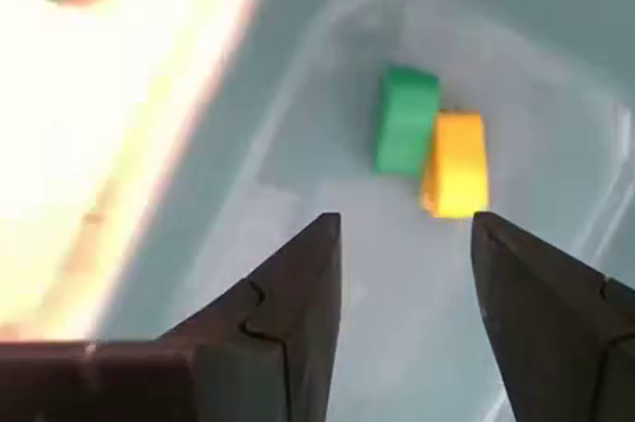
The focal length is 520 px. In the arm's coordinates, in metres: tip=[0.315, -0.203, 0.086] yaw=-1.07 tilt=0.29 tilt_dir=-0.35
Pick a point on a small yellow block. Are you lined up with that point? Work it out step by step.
Small yellow block: at (456, 163)
Spot straight below the gripper: (331, 152)
Offset right in the image: about 0.038 m
Offset up in the image: about -0.001 m
Image right, in the arm's axes = (cos(yaw), sin(yaw)) = (cos(-1.07), sin(-1.07)) = (0.480, -0.877)
Image up, in the arm's axes = (-sin(yaw), cos(yaw)) = (0.877, 0.480)
Move = offset right * image right + offset up * image up = 0.038 * (0.480, -0.877) + (-0.001) * (0.877, 0.480) = (0.017, -0.034) m
Goal = tip + move = (0.315, -0.203) + (0.017, -0.034) = (0.332, -0.237) m
Distance to move = sqrt(0.017^2 + (-0.034)^2) = 0.038 m
Lined up (within 0.02 m)? 0.038 >= 0.02, so no
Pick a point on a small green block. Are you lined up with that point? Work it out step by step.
Small green block: at (403, 120)
Spot straight below the gripper: (331, 152)
Offset right in the image: about 0.022 m
Offset up in the image: about 0.014 m
Image right, in the arm's axes = (cos(yaw), sin(yaw)) = (cos(-1.07), sin(-1.07)) = (0.480, -0.877)
Image up, in the arm's axes = (-sin(yaw), cos(yaw)) = (0.877, 0.480)
Move = offset right * image right + offset up * image up = 0.022 * (0.480, -0.877) + 0.014 * (0.877, 0.480) = (0.023, -0.013) m
Goal = tip + move = (0.315, -0.203) + (0.023, -0.013) = (0.338, -0.216) m
Distance to move = sqrt(0.023^2 + (-0.013)^2) = 0.026 m
Lined up (within 0.02 m)? 0.026 >= 0.02, so no
